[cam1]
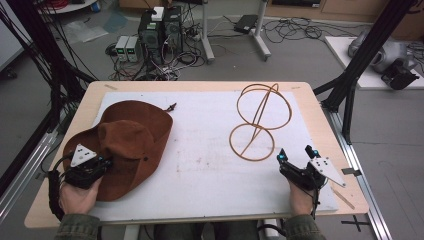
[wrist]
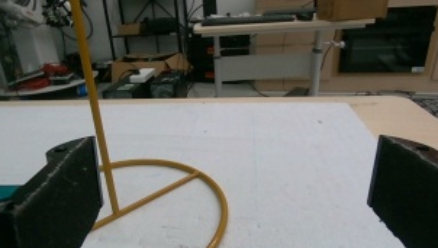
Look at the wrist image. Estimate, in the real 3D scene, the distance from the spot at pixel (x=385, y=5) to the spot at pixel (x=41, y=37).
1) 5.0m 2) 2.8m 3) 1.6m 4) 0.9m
2
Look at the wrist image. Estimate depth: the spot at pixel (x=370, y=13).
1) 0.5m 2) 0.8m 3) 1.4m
3
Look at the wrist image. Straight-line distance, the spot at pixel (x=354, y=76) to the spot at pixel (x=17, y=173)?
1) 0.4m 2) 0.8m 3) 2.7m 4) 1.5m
3
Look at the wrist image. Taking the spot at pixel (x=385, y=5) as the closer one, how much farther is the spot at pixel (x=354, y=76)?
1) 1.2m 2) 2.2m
1
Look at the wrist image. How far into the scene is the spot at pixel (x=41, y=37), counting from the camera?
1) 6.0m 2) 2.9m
2
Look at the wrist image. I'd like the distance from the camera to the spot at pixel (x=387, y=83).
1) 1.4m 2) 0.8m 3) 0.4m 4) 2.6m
4
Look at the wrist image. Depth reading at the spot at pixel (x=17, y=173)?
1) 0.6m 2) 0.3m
2
